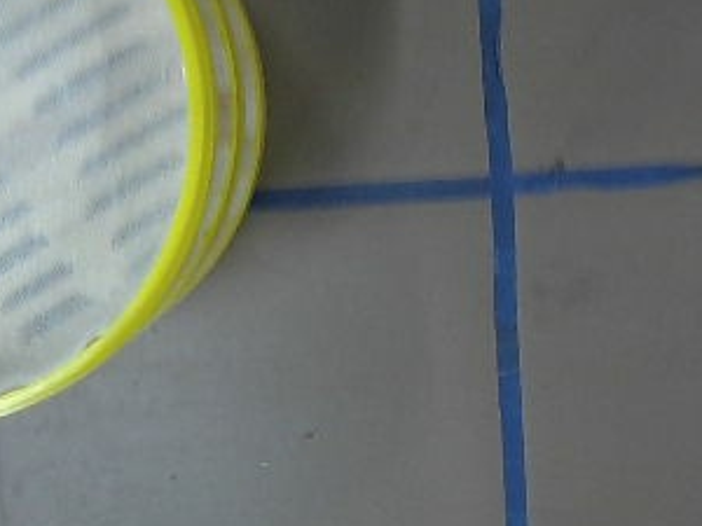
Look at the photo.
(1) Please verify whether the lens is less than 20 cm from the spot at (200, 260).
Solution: No
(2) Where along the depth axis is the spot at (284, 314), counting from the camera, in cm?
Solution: 49.8 cm
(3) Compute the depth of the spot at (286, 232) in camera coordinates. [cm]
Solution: 49.2 cm
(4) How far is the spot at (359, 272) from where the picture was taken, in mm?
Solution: 493 mm
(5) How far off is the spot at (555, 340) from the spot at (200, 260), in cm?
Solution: 16.6 cm
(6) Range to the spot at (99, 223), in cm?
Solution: 40.9 cm
